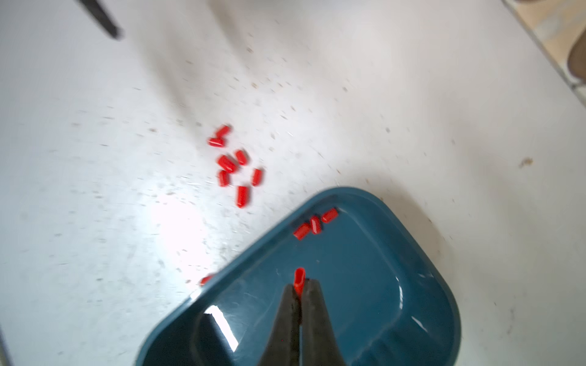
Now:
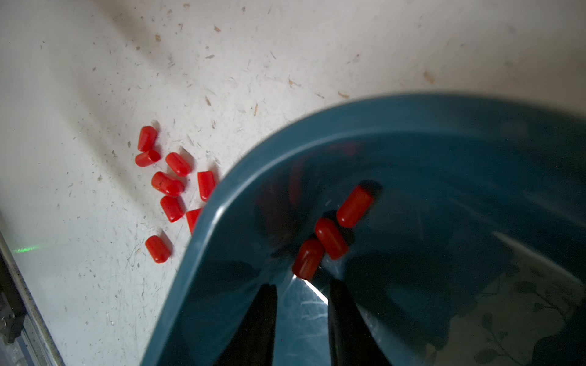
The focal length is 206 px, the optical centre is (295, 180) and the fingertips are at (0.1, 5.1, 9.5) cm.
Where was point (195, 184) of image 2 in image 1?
[246, 173]
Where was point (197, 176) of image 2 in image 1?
[251, 170]
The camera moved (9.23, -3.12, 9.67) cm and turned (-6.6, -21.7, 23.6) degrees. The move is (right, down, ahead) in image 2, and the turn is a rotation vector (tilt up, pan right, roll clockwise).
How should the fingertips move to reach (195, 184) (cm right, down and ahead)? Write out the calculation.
Same point in image 1: (246, 173)
Lens distortion: small
With the camera's turn undone = (246, 173) rotated by (6.6, 21.7, -23.6) degrees = (319, 154)
Shift in x = 319 - 195 = 124 px
Pixels from centre = 319 - 295 = 24 px
Depth = (focal length · move right - pixels from centre · move ahead) / shift = (206 · 9.23 - 24 · 9.67) / 124 = (1901.38 - 232.08) / 124 = 1669.3 / 124 = 13.5 cm
Right of the camera = (x - centre x) · depth / focal length = (195 - 295) · 13.5 / 206 = -6.6 cm
Down from the camera = (y - centre y) · depth / focal length = (184 - 180) · 13.5 / 206 = 0.3 cm
Offset = (right, down, depth) - fingertips = (-6.6, 0.3, 13.5) - (0.1, 5.1, 9.5) = (-6.7, -4.8, 4.0) cm
Would the fingertips close on that exact spot? no
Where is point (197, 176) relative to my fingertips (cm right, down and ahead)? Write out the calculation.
Same point in image 1: (251, 170)
Lens distortion: small
With the camera's turn undone = (251, 170) rotated by (6.6, 21.7, -23.6) degrees = (323, 149)
Shift in x = 323 - 197 = 126 px
Pixels from centre = 323 - 295 = 28 px
Depth = (focal length · move right - pixels from centre · move ahead) / shift = (206 · 9.23 - 28 · 9.67) / 126 = (1901.38 - 270.76) / 126 = 1630.62 / 126 = 12.9 cm
Right of the camera = (x - centre x) · depth / focal length = (197 - 295) · 12.9 / 206 = -6.1 cm
Down from the camera = (y - centre y) · depth / focal length = (176 - 180) · 12.9 / 206 = -0.3 cm
Offset = (right, down, depth) - fingertips = (-6.1, -0.3, 12.9) - (0.1, 5.1, 9.5) = (-6.2, -5.4, 3.4) cm
Would the fingertips close on that exact spot? no
